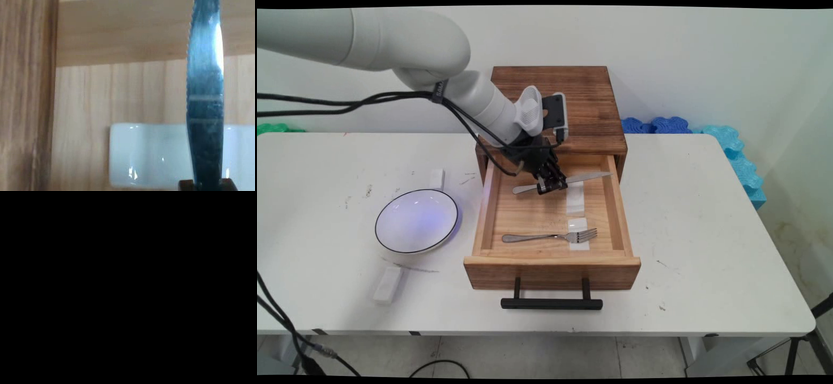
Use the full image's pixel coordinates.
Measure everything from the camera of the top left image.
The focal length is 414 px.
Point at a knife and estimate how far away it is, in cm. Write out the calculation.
Pixel: (205, 91)
Opposite edges: (186, 96), (223, 96)
Size in pixels = 223 - 186 = 37 px
True size ≈ 1.5 cm
Distance = focal length · true size / size in pixels = 414 · 1.5 / 37 = 16.8 cm
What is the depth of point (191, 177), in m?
0.263
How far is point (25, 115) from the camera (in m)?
0.193
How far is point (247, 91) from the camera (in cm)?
28.1
